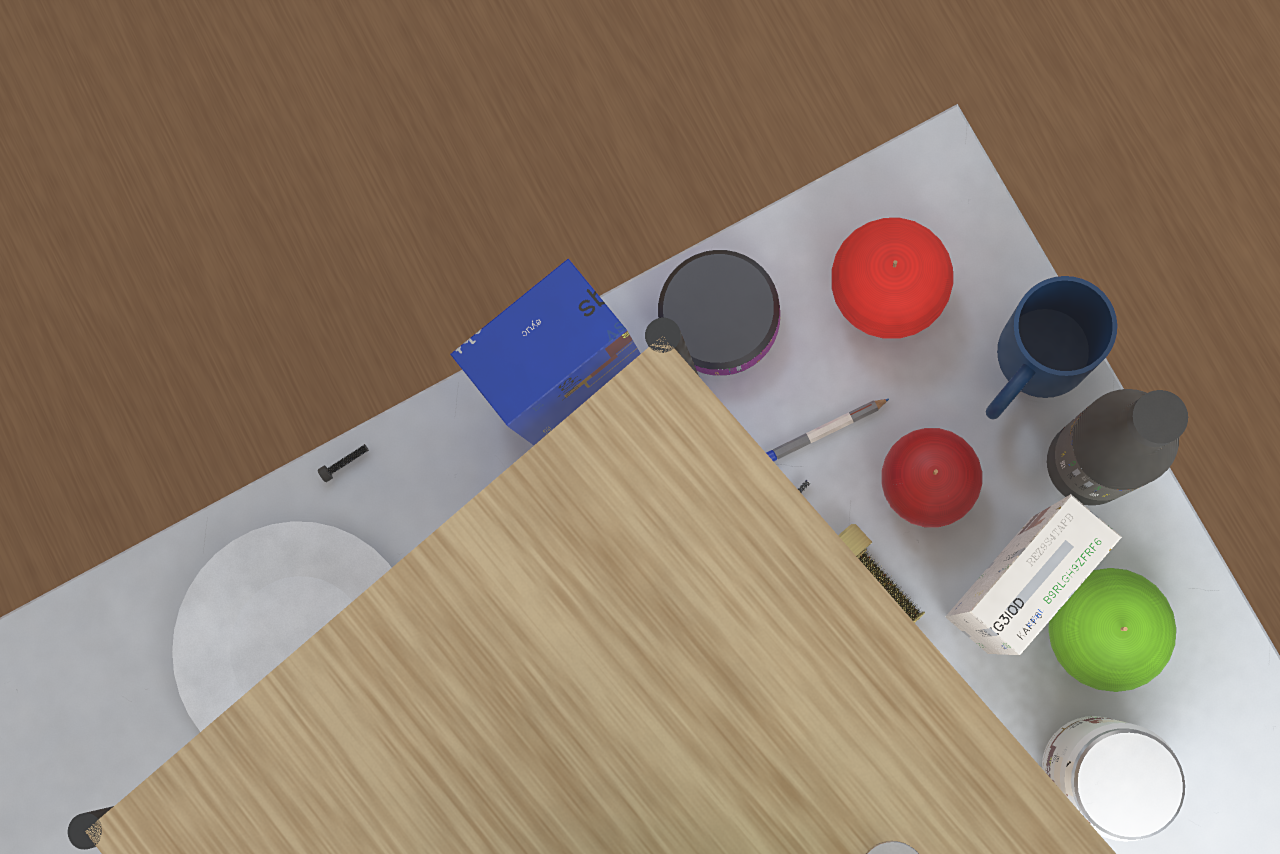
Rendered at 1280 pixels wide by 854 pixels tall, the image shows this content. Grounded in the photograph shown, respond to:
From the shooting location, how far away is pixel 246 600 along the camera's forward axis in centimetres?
119.1

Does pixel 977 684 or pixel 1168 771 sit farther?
pixel 977 684

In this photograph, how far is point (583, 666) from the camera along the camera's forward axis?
0.486 m

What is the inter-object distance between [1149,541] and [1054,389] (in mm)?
126

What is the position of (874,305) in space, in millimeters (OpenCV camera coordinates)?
(157, -81, 1109)

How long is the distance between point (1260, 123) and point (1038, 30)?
0.938ft

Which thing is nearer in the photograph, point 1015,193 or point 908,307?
point 908,307

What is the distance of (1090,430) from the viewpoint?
1002 mm

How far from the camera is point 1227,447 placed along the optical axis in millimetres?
1943

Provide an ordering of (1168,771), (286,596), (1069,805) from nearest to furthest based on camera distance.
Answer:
(1069,805)
(1168,771)
(286,596)

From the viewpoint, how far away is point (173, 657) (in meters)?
1.181

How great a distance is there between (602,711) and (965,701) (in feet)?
0.342

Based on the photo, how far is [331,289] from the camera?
2.079 m

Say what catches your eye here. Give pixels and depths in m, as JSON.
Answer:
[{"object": "can", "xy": [722, 310], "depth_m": 1.153}, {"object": "bolt", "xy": [341, 463], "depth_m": 1.194}]

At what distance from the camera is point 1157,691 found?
1124mm

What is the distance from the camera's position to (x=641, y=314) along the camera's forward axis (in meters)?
1.194

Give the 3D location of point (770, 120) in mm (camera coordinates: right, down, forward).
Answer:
(161, -378, 2050)

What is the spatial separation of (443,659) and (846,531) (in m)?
0.669
